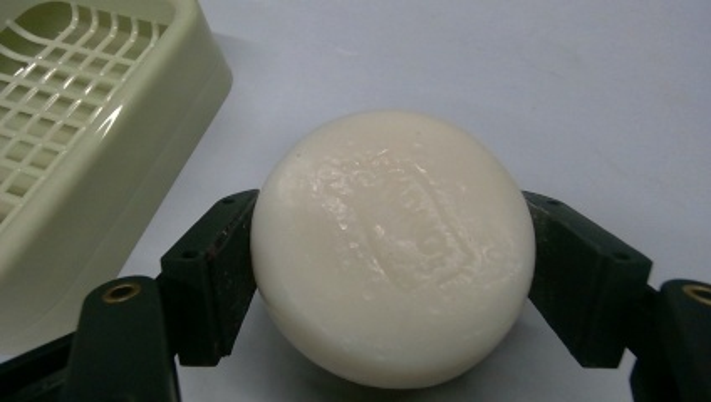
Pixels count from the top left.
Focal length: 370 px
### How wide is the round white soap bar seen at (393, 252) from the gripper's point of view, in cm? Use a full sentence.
The true width of the round white soap bar seen at (393, 252) is 5.9 centimetres.

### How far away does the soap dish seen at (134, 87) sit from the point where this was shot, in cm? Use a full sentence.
The soap dish seen at (134, 87) is at a depth of 10.4 centimetres.

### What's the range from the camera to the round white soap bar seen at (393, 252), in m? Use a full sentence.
The distance between the lens and the round white soap bar seen at (393, 252) is 0.073 metres.

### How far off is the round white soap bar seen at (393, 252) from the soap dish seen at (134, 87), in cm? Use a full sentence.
The real-world distance between the soap dish seen at (134, 87) and the round white soap bar seen at (393, 252) is approximately 8.8 centimetres.

